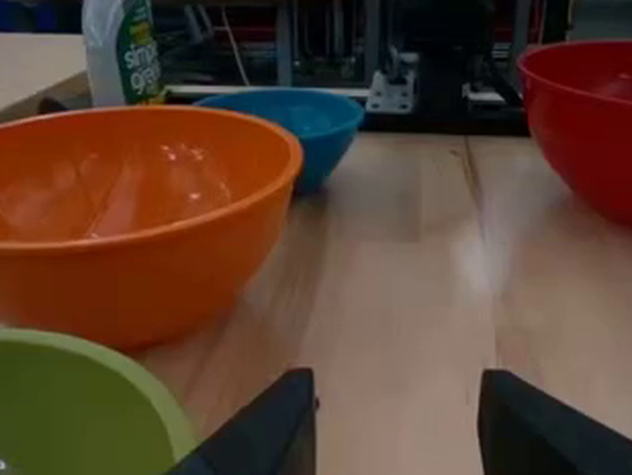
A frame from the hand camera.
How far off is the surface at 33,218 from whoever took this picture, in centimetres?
I'd say 42.4 cm.
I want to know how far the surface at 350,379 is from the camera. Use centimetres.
It's roughly 34.7 cm from the lens.
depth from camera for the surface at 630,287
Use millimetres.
It's roughly 421 mm from the lens.
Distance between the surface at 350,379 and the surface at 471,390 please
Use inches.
Roughly 2.5 in in a straight line.
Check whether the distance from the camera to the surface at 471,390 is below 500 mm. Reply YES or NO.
YES
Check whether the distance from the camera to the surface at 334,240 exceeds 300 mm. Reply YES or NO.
YES
